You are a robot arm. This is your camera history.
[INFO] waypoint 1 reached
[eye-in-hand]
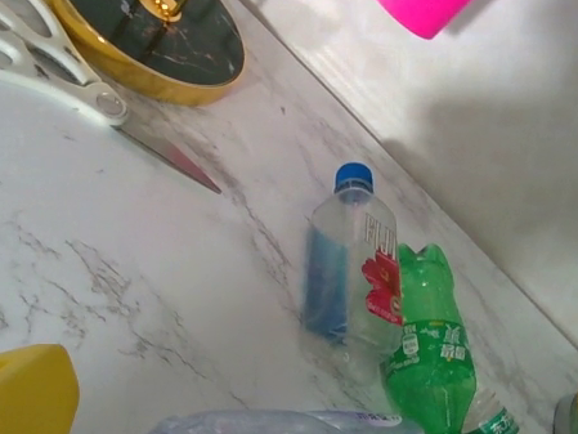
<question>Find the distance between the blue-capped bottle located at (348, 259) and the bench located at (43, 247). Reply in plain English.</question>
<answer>About 0.172 m, straight-line.</answer>
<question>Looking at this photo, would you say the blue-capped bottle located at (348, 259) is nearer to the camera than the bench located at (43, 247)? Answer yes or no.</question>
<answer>no</answer>
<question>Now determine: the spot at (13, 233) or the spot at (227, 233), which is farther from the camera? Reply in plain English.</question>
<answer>It's the spot at (227, 233).</answer>
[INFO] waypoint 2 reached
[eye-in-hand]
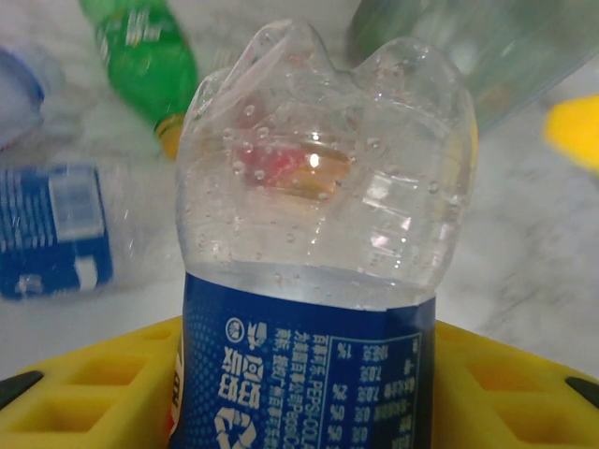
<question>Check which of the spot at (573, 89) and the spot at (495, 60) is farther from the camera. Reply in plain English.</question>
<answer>the spot at (573, 89)</answer>
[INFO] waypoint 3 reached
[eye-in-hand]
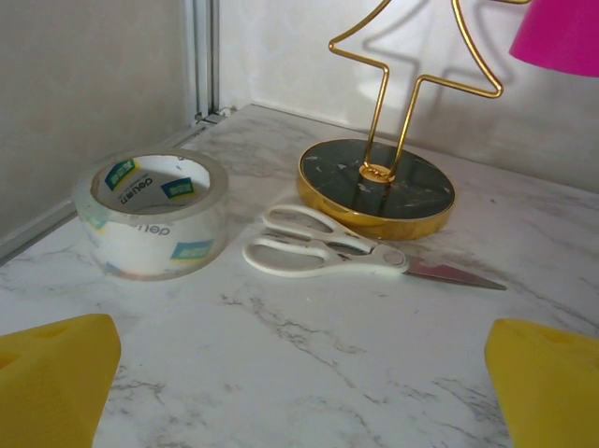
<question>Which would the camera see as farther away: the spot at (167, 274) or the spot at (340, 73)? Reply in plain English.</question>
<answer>The spot at (340, 73) sits farther back.</answer>
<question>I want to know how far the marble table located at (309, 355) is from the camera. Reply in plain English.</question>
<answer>Around 0.214 m.</answer>
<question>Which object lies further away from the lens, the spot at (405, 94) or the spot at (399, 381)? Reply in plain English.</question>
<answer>Probably the spot at (405, 94).</answer>
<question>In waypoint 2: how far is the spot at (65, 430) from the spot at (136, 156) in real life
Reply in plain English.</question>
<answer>My estimate is 0.221 m.</answer>
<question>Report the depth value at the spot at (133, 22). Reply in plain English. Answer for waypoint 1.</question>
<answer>0.344 m or so.</answer>
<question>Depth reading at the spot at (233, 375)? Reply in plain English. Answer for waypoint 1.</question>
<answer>Around 0.282 m.</answer>
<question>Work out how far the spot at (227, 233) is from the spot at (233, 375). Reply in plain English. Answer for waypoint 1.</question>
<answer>I get 0.092 m.</answer>
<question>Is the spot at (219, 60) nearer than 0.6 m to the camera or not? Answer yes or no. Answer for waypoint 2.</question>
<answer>yes</answer>
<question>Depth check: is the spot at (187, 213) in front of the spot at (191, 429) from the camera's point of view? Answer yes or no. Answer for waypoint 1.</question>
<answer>no</answer>
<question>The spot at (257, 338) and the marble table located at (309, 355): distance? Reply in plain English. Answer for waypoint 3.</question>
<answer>My estimate is 0.033 m.</answer>
